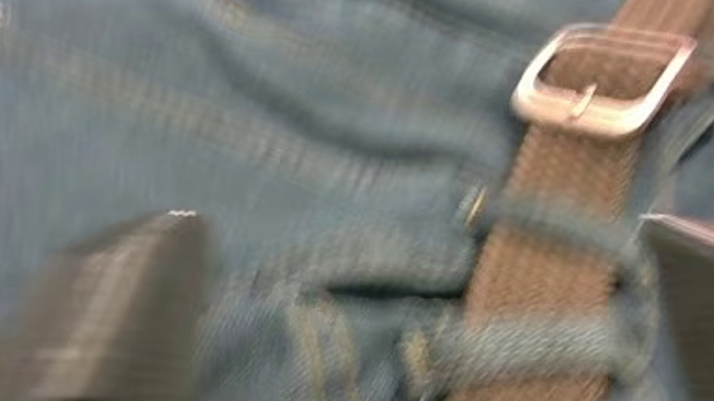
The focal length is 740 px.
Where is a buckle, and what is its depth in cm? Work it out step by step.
Pixel: (590, 112)
Edges: (526, 70), (670, 90)
Size in the image = √((670 − 526)² + (90 − 70)²) = 145 px
Real size ≈ 4.2 cm
Depth = focal length × real size ÷ size in the image = 740 × 4.2 ÷ 145 = 21.4 cm
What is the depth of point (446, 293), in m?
0.175
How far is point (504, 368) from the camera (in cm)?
15.5
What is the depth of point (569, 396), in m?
0.154
